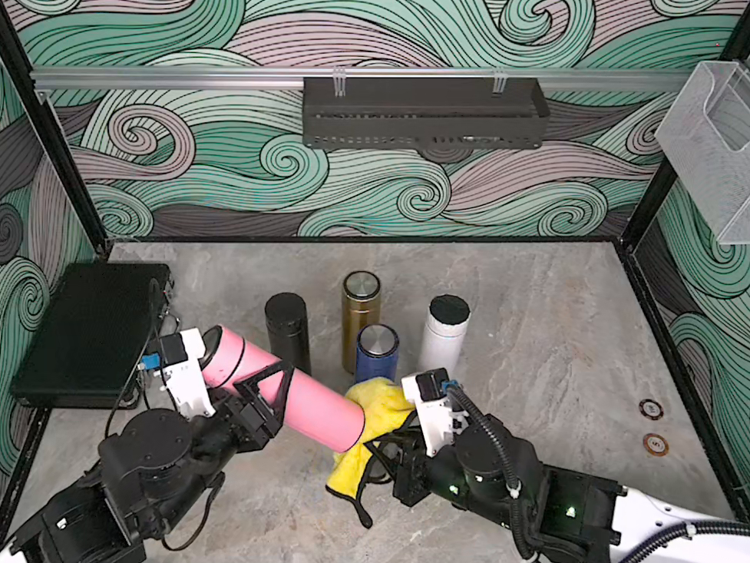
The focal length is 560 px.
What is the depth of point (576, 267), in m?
1.192
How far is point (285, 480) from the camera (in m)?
0.897
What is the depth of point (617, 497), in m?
0.529
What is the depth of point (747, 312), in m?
0.936
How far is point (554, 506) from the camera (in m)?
0.547
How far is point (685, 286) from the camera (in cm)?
109.3
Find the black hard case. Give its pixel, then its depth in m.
(77, 303), 1.053 m
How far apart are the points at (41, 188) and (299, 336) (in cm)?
59.3
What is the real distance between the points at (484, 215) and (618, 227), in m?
0.310
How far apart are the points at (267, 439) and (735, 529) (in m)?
0.416
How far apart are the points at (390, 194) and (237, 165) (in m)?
0.327
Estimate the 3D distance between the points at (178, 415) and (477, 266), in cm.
85.2
